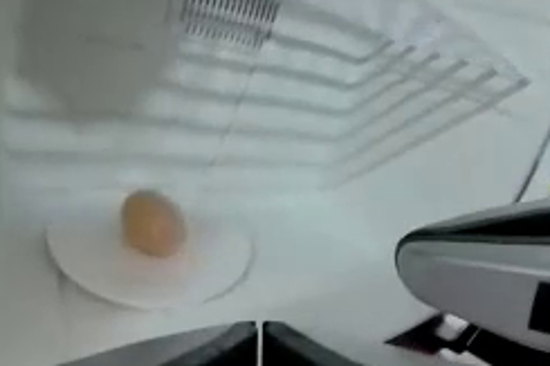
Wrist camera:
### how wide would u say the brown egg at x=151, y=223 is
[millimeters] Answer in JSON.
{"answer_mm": 45}

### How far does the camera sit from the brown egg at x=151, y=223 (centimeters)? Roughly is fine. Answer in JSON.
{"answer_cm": 23}

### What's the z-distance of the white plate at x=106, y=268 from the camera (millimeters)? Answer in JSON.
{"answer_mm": 215}

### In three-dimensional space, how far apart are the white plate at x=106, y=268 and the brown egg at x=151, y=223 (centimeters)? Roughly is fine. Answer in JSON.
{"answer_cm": 4}

